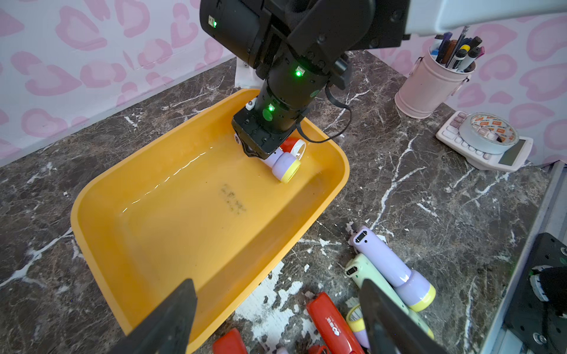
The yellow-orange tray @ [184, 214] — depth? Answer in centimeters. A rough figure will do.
Roughly 33 cm from the viewpoint.
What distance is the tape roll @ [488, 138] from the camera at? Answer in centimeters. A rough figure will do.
Around 40 cm.
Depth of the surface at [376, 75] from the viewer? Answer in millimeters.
Estimated at 536 mm.
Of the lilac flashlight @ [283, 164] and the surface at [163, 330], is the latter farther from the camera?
Nope
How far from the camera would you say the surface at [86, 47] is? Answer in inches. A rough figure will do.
Close to 14 in.
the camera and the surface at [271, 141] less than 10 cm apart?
Nope
